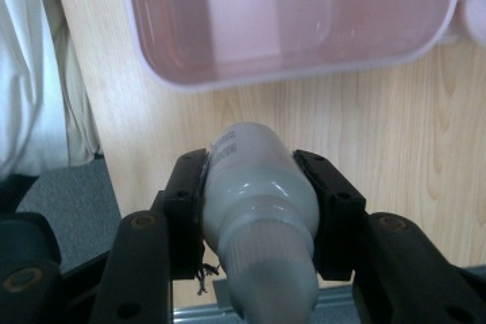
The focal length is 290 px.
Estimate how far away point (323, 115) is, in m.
0.290
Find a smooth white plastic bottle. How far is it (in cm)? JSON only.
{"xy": [263, 211], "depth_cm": 6.8}
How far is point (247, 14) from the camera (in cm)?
25.2
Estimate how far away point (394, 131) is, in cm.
30.1
